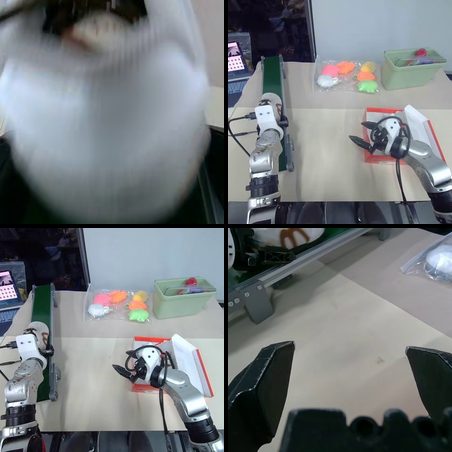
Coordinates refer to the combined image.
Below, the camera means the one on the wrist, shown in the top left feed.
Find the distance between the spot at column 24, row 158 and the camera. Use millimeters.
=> 63
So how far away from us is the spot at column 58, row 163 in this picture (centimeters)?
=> 6.0
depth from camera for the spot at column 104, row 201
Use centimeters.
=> 6.0
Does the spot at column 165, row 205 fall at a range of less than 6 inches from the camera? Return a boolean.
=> True
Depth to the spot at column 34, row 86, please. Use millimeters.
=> 59
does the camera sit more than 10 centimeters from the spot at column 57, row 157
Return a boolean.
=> False
